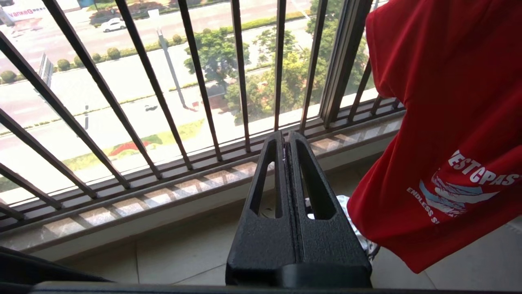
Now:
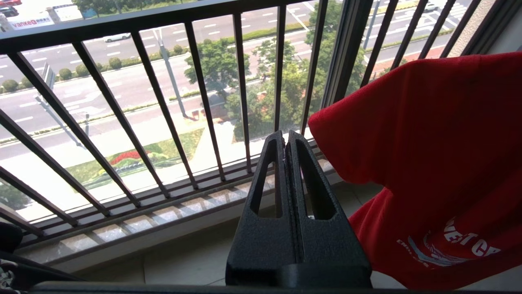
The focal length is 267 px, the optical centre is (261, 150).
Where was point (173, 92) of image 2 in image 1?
[172, 83]
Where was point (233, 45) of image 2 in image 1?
[232, 35]
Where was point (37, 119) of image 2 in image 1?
[35, 111]
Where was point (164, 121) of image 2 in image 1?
[162, 112]
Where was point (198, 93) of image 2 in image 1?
[197, 83]
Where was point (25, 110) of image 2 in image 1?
[24, 101]
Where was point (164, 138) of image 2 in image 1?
[163, 130]
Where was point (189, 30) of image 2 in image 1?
[188, 20]
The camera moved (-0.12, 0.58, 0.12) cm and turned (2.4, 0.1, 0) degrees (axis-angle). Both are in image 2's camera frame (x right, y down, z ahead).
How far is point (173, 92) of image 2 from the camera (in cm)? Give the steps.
Same point in image 1: (172, 83)
Lens distortion: small
With the camera's turn undone = (172, 83) rotated by (-2.4, -0.1, 0) degrees = (172, 95)
Parallax in y = 95 − 92 = 3 px, too small to triangulate
Depth by eye ≈ 79.9 cm
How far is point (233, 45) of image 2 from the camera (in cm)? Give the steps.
Same point in image 1: (232, 35)
Lens distortion: small
With the camera's turn undone = (232, 35) rotated by (-2.4, -0.1, 0) degrees = (232, 48)
Parallax in y = 48 − 45 = 3 px, too small to triangulate
Depth by eye ≈ 75.5 cm
